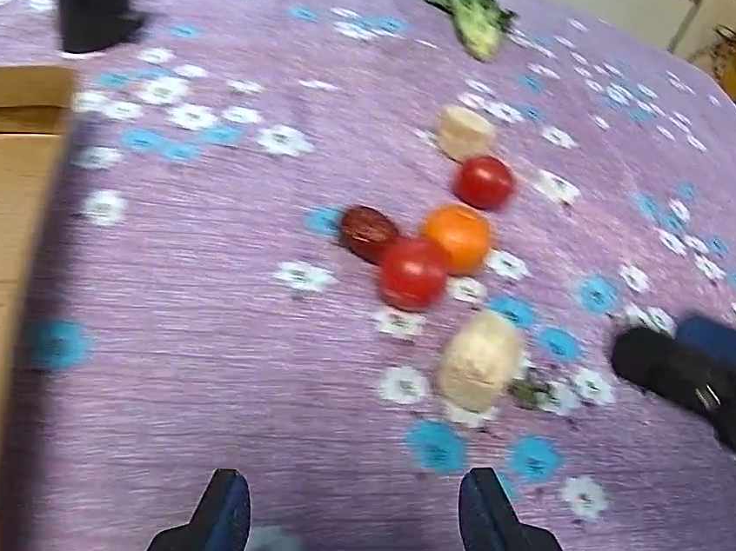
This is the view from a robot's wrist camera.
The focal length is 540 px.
### i need to know: does the pale cylindrical chunk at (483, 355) go farther from the camera or closer to the camera when it's moved to the green vegetable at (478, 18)?
farther

### Is a gripper opening of 7 centimeters too small to fit around the pale cylindrical chunk?
no

### Assuming the camera doesn't move, which way should the pale cylindrical chunk be pushed sideways so it sits in the horizontal centre of the image?
left

### Given the pale cylindrical chunk, is the green vegetable down or up from it in the picture?
up

